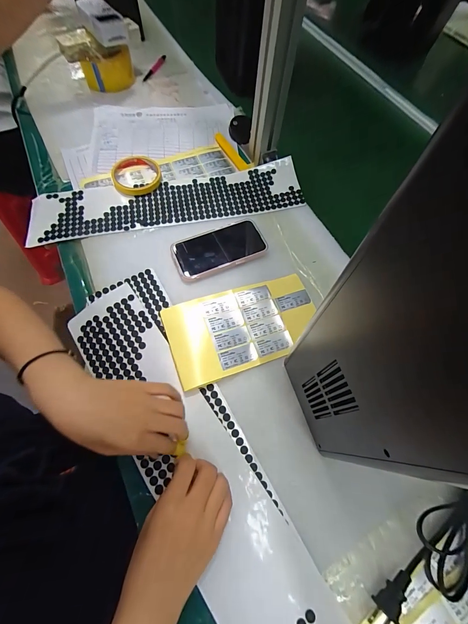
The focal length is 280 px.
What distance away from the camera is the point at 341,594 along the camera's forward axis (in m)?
0.290

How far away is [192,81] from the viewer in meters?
0.663

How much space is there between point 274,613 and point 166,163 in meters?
0.673

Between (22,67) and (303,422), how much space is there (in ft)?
3.489

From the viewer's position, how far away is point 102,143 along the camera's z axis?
55.7 cm

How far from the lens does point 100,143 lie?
555 millimetres

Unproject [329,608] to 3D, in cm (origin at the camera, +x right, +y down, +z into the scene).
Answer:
(9.7, 30.0, 28.5)

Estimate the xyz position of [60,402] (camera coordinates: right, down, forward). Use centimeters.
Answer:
(-17.4, 9.0, 28.2)

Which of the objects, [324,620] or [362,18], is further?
[362,18]

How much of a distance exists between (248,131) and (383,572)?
0.717 metres

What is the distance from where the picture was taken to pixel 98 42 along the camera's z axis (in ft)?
1.872

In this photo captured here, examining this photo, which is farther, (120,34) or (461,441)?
(120,34)

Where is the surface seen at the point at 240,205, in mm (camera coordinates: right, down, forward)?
(13, -195, 514)

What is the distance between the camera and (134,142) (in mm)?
574

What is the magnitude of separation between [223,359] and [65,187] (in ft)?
1.458

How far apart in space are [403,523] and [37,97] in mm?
1011

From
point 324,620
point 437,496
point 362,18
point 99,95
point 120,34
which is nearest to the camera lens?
point 324,620

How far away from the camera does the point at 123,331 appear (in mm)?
402

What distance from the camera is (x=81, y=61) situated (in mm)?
602

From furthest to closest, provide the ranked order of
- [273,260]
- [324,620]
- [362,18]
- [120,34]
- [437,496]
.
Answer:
[362,18] > [120,34] > [273,260] > [437,496] > [324,620]

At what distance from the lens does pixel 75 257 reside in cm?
46.2

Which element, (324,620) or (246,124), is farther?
(246,124)

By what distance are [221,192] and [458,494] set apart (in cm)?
55.2
